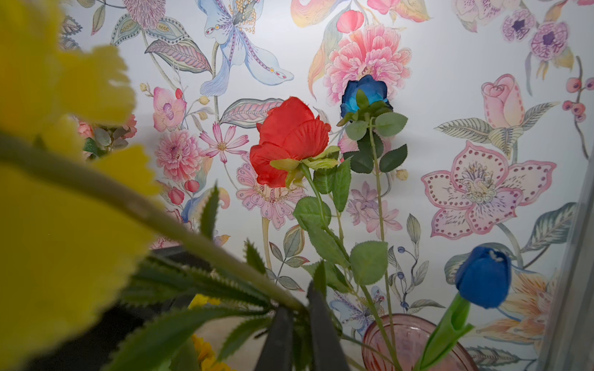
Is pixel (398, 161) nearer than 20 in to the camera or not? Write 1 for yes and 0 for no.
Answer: 1
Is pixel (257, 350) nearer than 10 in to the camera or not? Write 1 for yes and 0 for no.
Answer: 0
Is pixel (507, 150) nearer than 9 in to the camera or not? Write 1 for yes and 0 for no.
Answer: 0
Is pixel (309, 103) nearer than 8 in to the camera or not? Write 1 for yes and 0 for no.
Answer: 0
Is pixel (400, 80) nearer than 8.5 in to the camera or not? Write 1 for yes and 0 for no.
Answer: 0
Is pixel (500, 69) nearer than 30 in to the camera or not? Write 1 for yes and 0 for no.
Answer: 1
